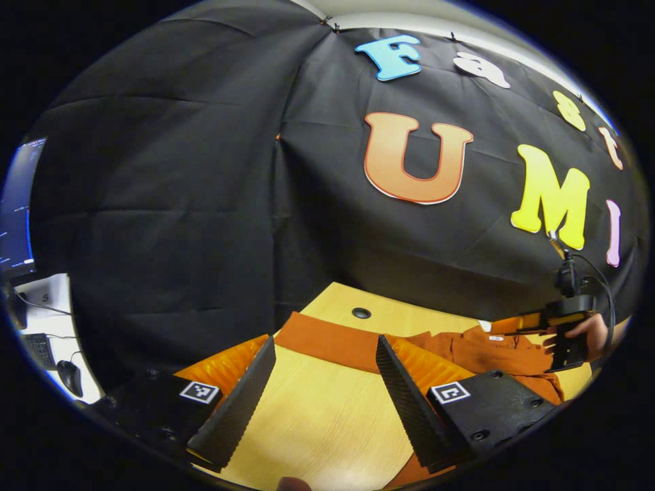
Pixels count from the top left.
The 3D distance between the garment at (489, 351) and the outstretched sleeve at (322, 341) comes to 40.6 centimeters.
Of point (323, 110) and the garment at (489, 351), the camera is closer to the garment at (489, 351).
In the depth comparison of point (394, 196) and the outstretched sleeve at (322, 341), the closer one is the outstretched sleeve at (322, 341).
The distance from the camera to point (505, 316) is 47.3 centimeters.
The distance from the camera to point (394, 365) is 9.8 centimeters.
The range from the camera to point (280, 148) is 60.0 centimeters.
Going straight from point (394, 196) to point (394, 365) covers 50.8 centimeters.
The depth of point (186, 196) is 45.0 centimeters.
